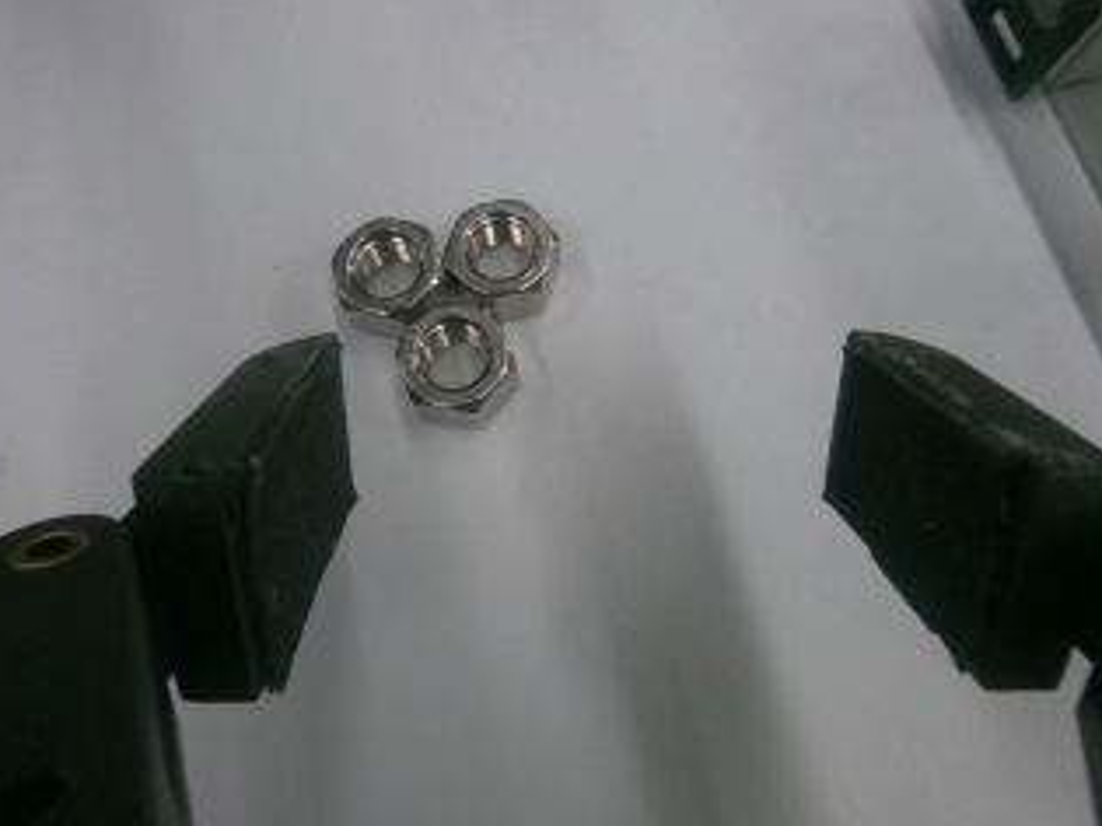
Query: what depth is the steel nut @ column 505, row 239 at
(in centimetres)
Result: 15.2
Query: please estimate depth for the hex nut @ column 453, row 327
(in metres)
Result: 0.145
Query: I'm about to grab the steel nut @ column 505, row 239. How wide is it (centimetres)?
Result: 2.3
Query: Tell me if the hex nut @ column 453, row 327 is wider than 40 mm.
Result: no
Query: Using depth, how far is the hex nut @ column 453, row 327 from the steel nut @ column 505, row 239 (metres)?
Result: 0.022
